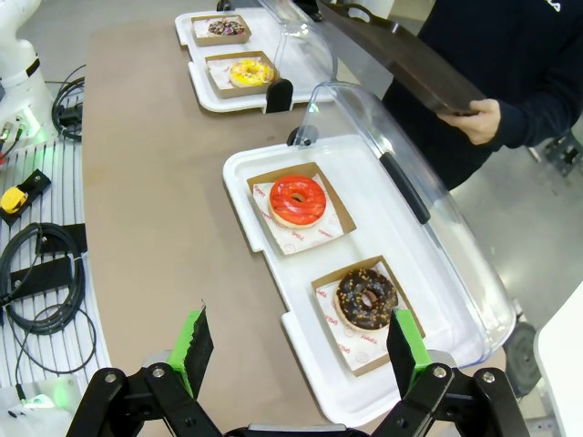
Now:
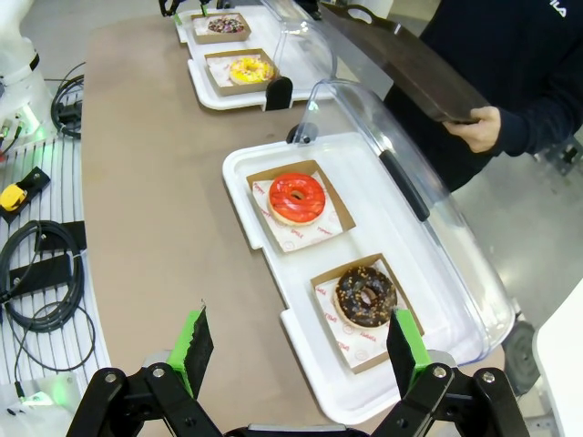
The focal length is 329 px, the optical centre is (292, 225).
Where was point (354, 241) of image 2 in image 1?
[355, 243]
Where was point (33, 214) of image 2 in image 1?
[34, 216]
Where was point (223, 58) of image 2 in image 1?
[224, 61]
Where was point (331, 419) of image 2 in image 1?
[331, 420]
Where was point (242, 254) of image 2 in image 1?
[243, 256]
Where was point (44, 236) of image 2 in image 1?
[44, 238]
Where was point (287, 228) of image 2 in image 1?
[288, 231]
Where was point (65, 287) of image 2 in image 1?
[65, 289]
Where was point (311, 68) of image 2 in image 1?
[312, 70]
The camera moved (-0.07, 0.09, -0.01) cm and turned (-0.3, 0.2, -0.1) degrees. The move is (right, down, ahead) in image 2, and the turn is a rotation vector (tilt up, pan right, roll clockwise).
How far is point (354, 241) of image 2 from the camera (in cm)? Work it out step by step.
Same point in image 1: (355, 243)
Lens distortion: small
Without the rotation = (355, 243) rotated by (0.3, -0.2, 0.1) degrees = (354, 241)
Disparity in x = 354 - 354 = 0 px, too small to triangulate
Depth by eye ≈ 52.6 cm
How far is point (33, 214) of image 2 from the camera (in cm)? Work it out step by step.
Same point in image 1: (34, 216)
Lens distortion: too large to triangulate
Depth by eye ≈ 56.8 cm
